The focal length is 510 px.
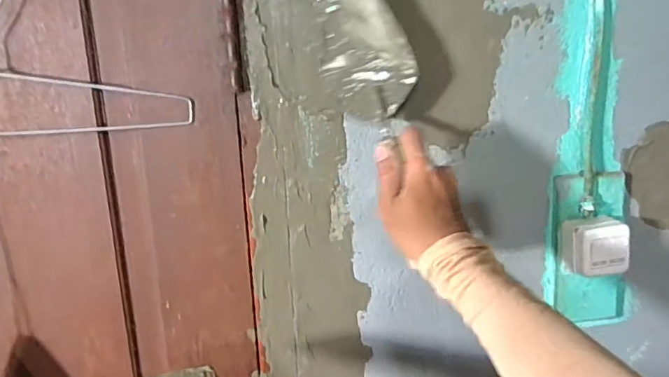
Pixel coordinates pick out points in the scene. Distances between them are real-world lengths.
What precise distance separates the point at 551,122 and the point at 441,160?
13.4 centimetres

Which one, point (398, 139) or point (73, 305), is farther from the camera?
point (73, 305)

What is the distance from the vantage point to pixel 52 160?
547 millimetres

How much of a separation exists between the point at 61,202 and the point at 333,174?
29.9cm

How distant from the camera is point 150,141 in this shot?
0.551m

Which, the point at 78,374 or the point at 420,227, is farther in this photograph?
the point at 78,374

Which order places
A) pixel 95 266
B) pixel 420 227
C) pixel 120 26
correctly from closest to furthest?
pixel 420 227 < pixel 120 26 < pixel 95 266

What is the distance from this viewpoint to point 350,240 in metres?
0.593

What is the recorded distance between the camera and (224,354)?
604 millimetres

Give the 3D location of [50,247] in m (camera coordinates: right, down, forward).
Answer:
(-0.317, 0.065, 0.568)

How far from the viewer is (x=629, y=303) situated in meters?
0.638

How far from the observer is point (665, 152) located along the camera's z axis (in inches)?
23.51

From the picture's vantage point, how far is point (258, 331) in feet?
1.984

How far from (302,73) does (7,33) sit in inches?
11.81

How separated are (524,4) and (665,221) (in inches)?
12.40

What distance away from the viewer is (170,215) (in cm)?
56.8

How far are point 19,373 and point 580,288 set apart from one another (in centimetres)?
67.0

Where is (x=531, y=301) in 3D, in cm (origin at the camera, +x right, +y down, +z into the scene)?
(15.0, 8.6, 38.8)

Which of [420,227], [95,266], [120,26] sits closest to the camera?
[420,227]

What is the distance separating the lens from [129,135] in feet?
1.809

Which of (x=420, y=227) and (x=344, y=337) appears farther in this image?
(x=344, y=337)

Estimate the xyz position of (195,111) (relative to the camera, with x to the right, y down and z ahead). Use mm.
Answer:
(-148, -82, 544)

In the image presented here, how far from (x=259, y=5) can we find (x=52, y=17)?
0.209 metres
